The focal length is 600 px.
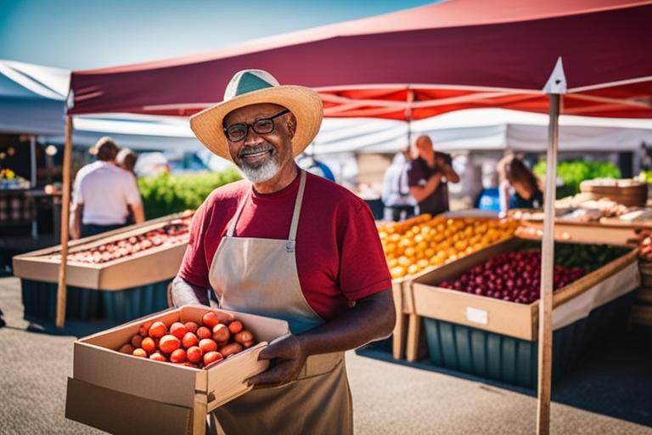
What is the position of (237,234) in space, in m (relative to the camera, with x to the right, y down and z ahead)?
(-0.30, 0.06, 2.00)

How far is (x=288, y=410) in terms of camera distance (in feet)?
6.54

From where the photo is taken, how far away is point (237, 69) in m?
4.36

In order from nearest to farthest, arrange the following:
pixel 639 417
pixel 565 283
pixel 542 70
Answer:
pixel 542 70
pixel 639 417
pixel 565 283

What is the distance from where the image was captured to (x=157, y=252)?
5883mm

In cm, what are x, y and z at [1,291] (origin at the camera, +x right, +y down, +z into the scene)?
(-396, 90, 727)

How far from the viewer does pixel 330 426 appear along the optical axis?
80.8 inches

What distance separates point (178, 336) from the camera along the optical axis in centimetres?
190

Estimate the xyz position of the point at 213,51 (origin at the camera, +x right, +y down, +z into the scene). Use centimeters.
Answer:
(-91, -134, 483)

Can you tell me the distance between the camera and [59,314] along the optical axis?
573 centimetres

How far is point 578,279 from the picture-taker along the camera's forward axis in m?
4.74

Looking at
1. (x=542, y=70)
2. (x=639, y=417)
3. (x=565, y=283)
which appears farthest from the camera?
(x=565, y=283)

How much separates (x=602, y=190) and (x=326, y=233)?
6675 millimetres

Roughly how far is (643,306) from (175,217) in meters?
5.30

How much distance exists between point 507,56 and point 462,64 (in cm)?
27

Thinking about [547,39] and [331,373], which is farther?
[547,39]

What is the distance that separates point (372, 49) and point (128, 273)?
3.35 m

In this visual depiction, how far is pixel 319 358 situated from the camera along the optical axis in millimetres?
1996

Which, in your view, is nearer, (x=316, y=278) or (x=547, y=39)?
(x=316, y=278)

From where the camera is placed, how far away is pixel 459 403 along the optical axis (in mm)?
4027

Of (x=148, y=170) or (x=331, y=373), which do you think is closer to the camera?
(x=331, y=373)

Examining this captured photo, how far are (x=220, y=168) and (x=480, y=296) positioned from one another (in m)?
11.5

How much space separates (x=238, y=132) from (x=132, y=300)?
14.3 feet
